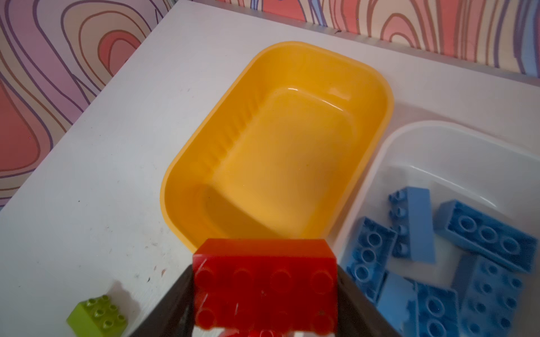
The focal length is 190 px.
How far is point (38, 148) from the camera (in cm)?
36.5
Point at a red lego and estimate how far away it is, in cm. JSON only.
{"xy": [267, 286], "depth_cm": 6.9}
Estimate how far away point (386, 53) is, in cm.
28.5
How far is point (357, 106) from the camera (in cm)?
23.5
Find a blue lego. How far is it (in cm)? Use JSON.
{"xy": [409, 212], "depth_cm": 17.7}
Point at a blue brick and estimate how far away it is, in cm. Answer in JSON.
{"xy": [372, 241], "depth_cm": 18.5}
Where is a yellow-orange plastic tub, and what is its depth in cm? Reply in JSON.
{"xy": [263, 173], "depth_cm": 24.9}
